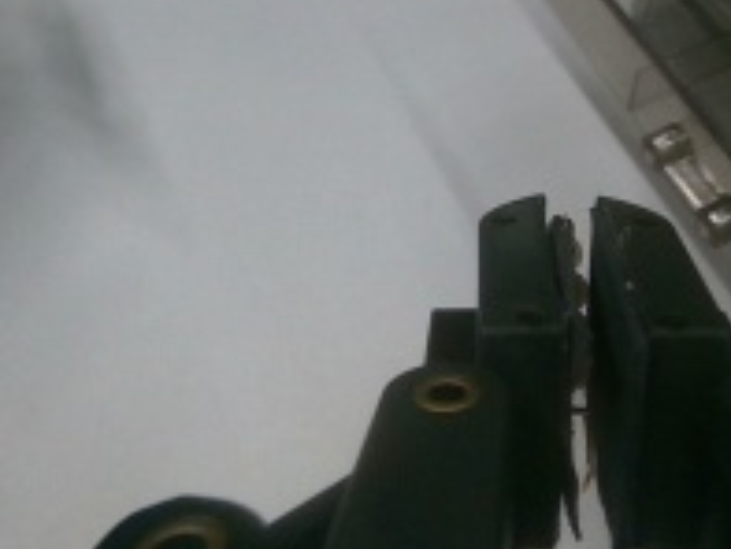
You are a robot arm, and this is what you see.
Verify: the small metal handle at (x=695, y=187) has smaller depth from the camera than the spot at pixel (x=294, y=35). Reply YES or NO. YES.
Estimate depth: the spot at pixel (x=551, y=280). 8.6 cm.
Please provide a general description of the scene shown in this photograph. The photograph looks past a dark gripper with brass-coloured rings at its joints, set against a plain, pale surface. In the upper right corner there is part of an object with a shiny metal fitting and a transparent or glossy section. The image is somewhat blurry, and a soft shadow falls across the upper left.
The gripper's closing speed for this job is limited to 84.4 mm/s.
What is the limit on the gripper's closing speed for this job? 84.4 mm/s
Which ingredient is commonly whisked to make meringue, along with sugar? Egg whites
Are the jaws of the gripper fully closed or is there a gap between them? There is a narrow gap between the jaws.
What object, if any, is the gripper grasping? No distinct object
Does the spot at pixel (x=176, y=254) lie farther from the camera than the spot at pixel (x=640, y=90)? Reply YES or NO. YES.
